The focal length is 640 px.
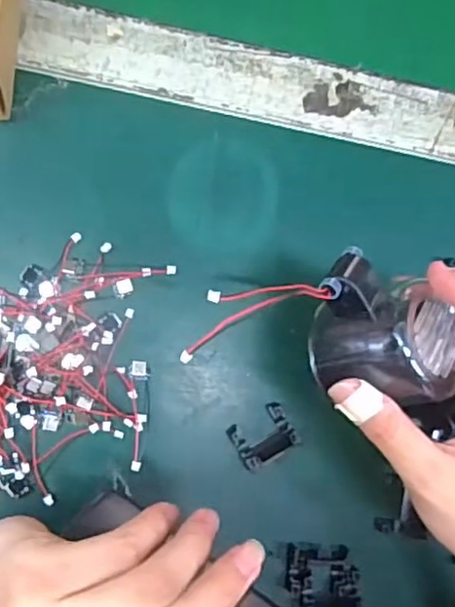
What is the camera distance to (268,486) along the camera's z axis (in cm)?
37.3

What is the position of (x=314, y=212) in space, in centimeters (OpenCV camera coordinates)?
(5.1, -5.4, 39.5)

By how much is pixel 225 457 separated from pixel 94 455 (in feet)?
0.251

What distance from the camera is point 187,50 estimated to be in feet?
1.240

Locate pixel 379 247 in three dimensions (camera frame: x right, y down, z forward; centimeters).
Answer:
(9.1, -3.3, 40.2)

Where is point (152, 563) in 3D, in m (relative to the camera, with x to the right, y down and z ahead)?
(-0.028, 0.097, 0.230)

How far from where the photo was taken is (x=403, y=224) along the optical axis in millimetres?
403

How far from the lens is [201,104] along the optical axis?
1.243 ft

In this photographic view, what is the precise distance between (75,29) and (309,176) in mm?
158

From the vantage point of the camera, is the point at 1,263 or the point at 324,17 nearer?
the point at 1,263

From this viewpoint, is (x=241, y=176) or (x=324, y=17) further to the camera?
(x=324, y=17)

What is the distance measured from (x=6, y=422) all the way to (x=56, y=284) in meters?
0.082

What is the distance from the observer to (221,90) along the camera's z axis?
1.251 ft

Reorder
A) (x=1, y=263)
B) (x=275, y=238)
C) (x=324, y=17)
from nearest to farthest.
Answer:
(x=1, y=263) → (x=275, y=238) → (x=324, y=17)

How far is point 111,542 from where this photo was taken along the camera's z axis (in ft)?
0.756

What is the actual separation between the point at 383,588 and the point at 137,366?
203 millimetres

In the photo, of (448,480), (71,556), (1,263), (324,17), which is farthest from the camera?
(324,17)

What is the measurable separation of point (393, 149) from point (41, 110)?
20.9 centimetres

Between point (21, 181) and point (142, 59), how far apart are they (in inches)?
3.87

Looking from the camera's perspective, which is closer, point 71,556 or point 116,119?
point 71,556

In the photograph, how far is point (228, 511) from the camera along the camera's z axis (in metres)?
0.368

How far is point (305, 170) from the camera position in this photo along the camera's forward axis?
0.393 meters

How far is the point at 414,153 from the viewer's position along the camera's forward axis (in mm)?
404
